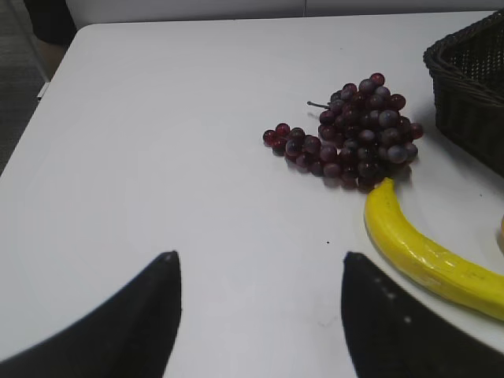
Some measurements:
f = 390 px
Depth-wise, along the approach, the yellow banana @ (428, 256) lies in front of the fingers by 19.7 centimeters.
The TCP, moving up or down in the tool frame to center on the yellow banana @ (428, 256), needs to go 11.2 centimeters down.
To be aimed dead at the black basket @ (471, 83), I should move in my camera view up.
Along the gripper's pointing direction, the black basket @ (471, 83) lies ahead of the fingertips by 30.2 centimeters.
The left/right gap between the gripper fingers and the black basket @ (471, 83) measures 21.5 centimeters to the right.
